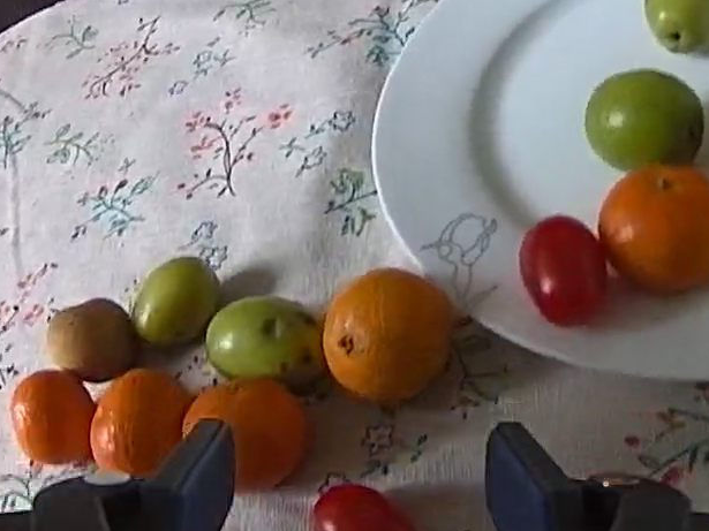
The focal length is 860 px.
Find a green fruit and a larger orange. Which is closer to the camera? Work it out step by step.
Green fruit: at (642, 116), depth: about 21.9 cm
Larger orange: at (662, 215), depth: about 19.1 cm
Comparison: 19.1 < 21.9
Answer: larger orange
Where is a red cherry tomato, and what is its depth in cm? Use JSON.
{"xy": [361, 528], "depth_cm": 18.5}
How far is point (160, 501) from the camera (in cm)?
9.8
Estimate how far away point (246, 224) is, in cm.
29.2
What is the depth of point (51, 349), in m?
0.259
